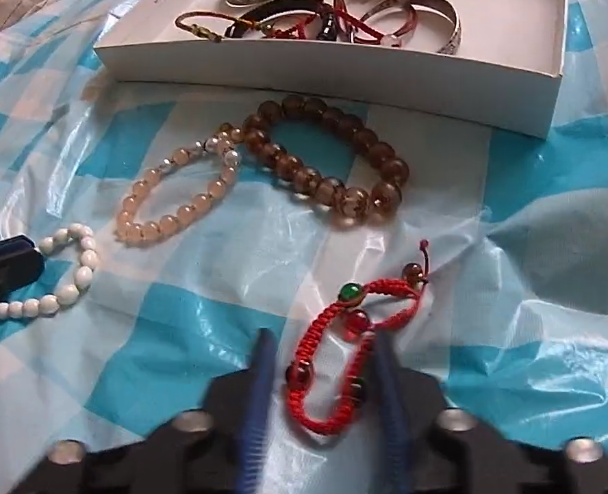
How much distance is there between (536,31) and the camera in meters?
0.181

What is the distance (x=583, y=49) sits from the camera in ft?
0.533

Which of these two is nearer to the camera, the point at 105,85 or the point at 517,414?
the point at 517,414

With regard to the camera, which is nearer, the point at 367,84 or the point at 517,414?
the point at 517,414

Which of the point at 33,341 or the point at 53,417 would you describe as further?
the point at 33,341

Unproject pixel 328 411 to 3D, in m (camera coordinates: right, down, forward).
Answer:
(0.006, 0.044, 0.107)

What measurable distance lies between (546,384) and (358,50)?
0.142m

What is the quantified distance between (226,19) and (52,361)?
25.4 cm

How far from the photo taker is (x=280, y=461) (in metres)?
0.098

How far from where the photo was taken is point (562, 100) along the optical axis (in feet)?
0.510

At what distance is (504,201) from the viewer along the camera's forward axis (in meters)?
0.142

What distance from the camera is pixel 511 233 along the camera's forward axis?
0.126m

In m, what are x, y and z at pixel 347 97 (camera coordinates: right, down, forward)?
(0.020, -0.071, 0.190)

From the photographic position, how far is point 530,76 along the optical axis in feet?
0.427

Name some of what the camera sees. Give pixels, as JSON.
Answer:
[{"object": "red braided cord bracelet", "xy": [342, 364]}]

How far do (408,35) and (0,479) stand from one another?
268 millimetres

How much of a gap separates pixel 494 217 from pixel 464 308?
4.2cm

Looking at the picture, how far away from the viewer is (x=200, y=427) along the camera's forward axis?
7.6 cm
